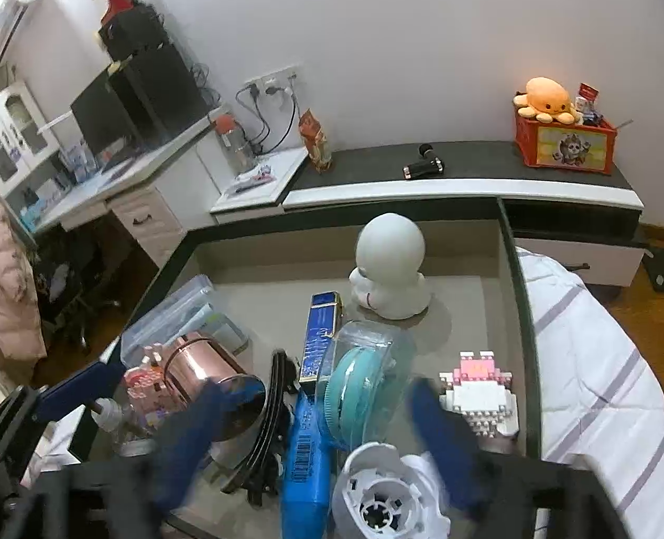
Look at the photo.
Query: what is distance of the black hair clip at (268, 423) to the camera
[m] Just the number.
Result: 0.17
Query: At what distance from the camera does the teal disc pack at (363, 381) appear? [m] Just the number.
Result: 0.14
Query: Going by depth from the camera, is the spot at pixel (432, 260) the nearer one relative to the spot at pixel (173, 397)? Yes or no?
Result: no
Query: How far would I have to move to get from the teal disc pack at (363, 381) to the black hair clip at (268, 423) in a straight line? [m] Just the number.
Result: 0.07
Query: Does the blue packet at (305, 455) or the spot at pixel (347, 175) sit farther from the camera?
Result: spot at pixel (347, 175)
